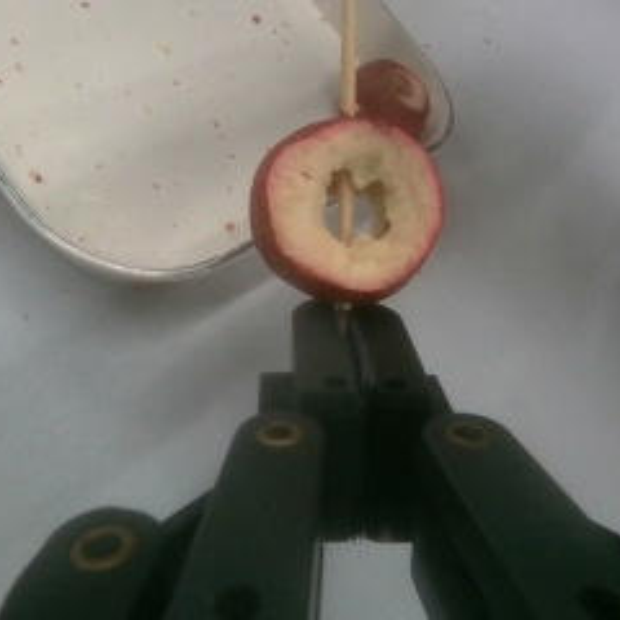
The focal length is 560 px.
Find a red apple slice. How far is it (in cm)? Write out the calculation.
Pixel: (360, 272)
Edges: (347, 120), (347, 300)
Size in the image = 300 - 120 = 180 px
Real size ≈ 2.8 cm
Distance from the camera = focal length × real size / size in the image = 560 × 2.8 / 180 = 8.7 cm
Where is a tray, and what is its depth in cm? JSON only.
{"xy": [120, 102], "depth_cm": 14.9}
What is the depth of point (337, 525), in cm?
7.6
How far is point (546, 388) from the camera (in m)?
0.185
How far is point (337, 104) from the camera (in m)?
0.190
